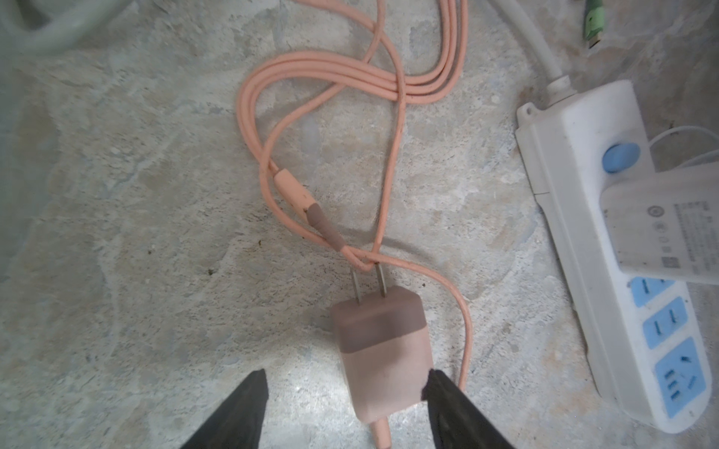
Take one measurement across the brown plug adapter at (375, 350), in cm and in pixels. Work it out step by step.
Real size: about 4.0 cm
Edge pixels: (342, 359), (429, 337)
Size in the image = sqrt((429 - 342)^2 + (359 - 337)^2) = 90 px
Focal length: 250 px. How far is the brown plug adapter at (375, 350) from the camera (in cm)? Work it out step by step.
Distance from the camera = focal length * real size / size in the image = 250 * 4.0 / 90 = 11.1 cm
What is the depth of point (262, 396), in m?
0.088
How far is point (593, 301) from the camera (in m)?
0.148
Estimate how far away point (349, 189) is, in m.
0.133
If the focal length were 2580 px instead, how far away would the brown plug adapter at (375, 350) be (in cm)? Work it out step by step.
Distance from the camera = focal length * real size / size in the image = 2580 * 4.0 / 90 = 114.7 cm
